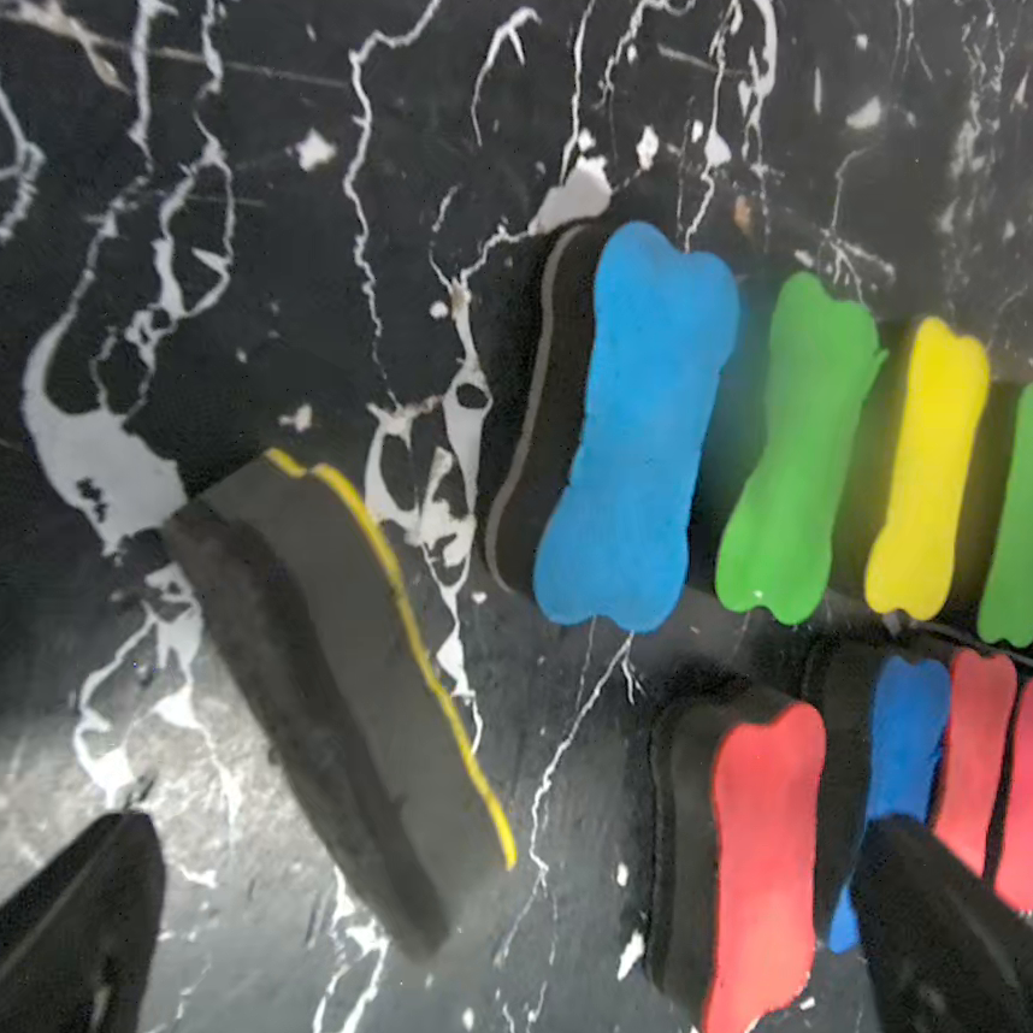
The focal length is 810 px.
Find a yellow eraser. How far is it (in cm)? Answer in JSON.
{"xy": [912, 560], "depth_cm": 20.9}
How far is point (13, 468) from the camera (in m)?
0.115
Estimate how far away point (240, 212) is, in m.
0.129
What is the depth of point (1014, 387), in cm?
23.3
